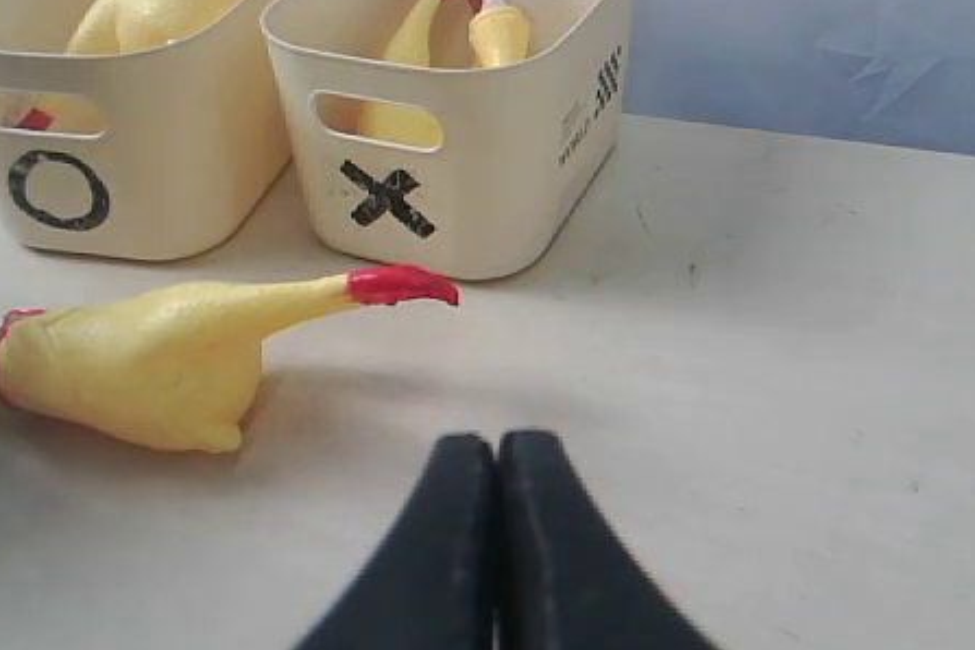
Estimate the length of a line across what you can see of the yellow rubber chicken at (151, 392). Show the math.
Actual size ≈ 7.2 cm
Endpoints: (143, 295), (157, 447)
Apparent size = √((157 - 143)² + (447 - 295)²) = 153 px
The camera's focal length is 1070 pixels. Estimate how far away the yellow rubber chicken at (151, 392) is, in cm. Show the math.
Distance = focal length × actual size / apparent size = 1070 × 7.2 / 153 = 50.4 cm
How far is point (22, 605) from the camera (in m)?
0.46
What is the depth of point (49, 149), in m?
0.62
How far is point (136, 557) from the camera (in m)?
0.48
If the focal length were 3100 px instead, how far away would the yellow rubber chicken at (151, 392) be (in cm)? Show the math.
Distance = focal length × actual size / apparent size = 3100 × 7.2 / 153 = 145.9 cm
